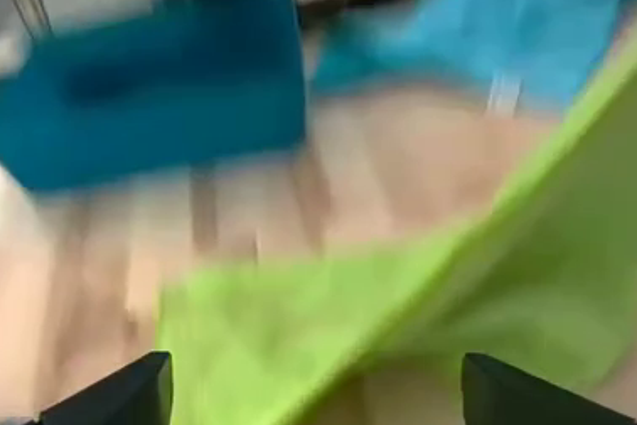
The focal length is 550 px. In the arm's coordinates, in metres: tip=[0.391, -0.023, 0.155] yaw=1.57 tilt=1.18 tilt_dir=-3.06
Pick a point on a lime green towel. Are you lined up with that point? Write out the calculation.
Lime green towel: pixel (516, 289)
Going straight down, the gripper lands: below the picture
Error right in the picture: about 0.089 m
Error up in the picture: about 0.123 m
Picture right, in the arm's axes = (cos(yaw), sin(yaw)) = (cos(1.57), sin(1.57)) = (0.001, 1.000)
Picture up, in the arm's axes = (-sin(yaw), cos(yaw)) = (-1.000, 0.001)
Move = error right * picture right + error up * picture up = 0.089 * (0.001, 1.000) + 0.123 * (-1.000, 0.001) = (-0.123, 0.089) m
Target = tip + move = (0.391, -0.023) + (-0.123, 0.089) = (0.268, 0.066) m
Distance to move = sqrt((-0.123)^2 + 0.089^2) = 0.152 m
Lined up (within 0.02 m)? 0.152 >= 0.02, so no
